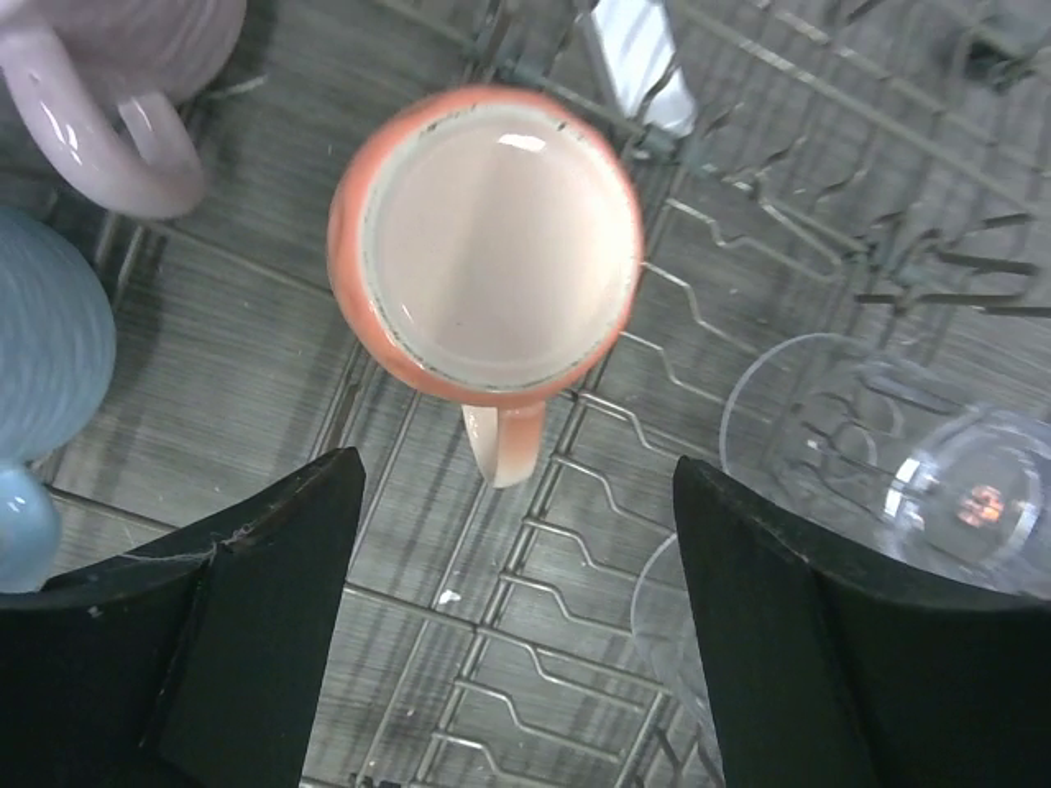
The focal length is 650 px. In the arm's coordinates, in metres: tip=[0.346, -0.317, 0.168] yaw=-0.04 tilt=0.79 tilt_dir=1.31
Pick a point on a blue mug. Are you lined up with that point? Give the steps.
Blue mug: at (56, 316)
Spot straight below the gripper: (486, 435)
Gap right in the image ≈ -0.127 m
Gap up in the image ≈ 0.033 m
Image right, in the arm's axes = (cos(yaw), sin(yaw)) = (cos(-0.04), sin(-0.04)) = (0.999, -0.040)
Image up, in the arm's axes = (-sin(yaw), cos(yaw)) = (0.040, 0.999)
Move = gap right · image right + gap up · image up = -0.127 · (0.999, -0.040) + 0.033 · (0.040, 0.999) = (-0.126, 0.038) m
Goal = tip + move = (0.346, -0.317) + (-0.126, 0.038) = (0.220, -0.279) m
Distance to move = √((-0.126)² + 0.038²) = 0.132 m
Lined up (within 0.02 m)? 0.132 ≥ 0.02, so no
